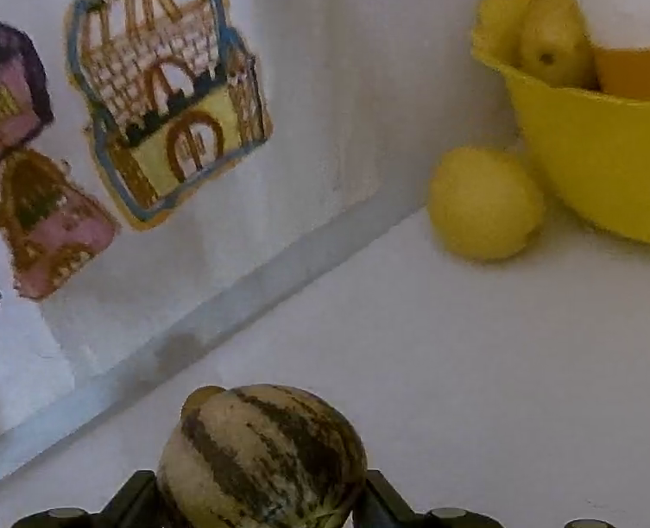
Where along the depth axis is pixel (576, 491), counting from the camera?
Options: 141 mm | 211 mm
211 mm
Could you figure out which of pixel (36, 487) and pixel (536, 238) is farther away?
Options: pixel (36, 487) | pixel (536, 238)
pixel (536, 238)
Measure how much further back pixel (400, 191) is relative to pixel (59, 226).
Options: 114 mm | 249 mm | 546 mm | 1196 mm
114 mm
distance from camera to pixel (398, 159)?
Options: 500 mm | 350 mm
350 mm
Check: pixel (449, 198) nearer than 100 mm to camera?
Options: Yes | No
No
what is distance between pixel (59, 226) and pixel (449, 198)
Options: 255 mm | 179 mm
179 mm
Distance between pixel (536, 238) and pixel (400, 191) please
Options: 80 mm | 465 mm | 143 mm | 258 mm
80 mm
